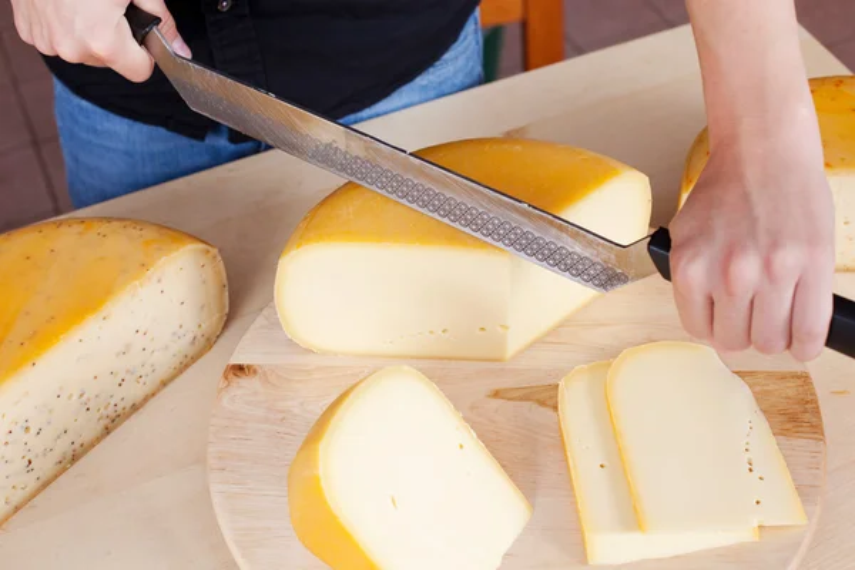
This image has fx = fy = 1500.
Tell me how long the serrated knife blade seen at <398, 171> is, end to end. Use mm. Tell me briefly.
Answer: Approximately 371 mm.
Looking at this picture, how long is the wooden cutting board seen at <503, 426> in mm? Tell me briefly.
Answer: close to 387 mm
Could you check which is nearer to the camera, the block of cheese seen at <446, 267> or the blue jeans seen at <174, 157>? Tell me briefly.
Answer: It's the block of cheese.
Depth to the wooden cutting board seen at <503, 426>, please. Use mm. Tell me briefly.
Answer: About 953 mm from the camera.
